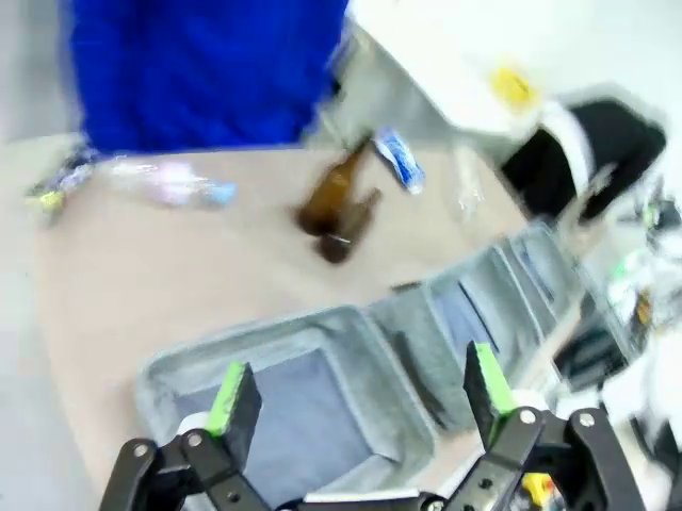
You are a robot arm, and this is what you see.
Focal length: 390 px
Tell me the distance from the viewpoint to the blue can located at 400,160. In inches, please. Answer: 31.5
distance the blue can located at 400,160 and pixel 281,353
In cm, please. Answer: 51.5
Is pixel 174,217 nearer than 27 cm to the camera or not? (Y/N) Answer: N.
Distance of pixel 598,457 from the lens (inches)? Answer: 2.7
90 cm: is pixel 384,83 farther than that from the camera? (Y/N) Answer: Y.
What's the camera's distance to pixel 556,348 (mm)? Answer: 826
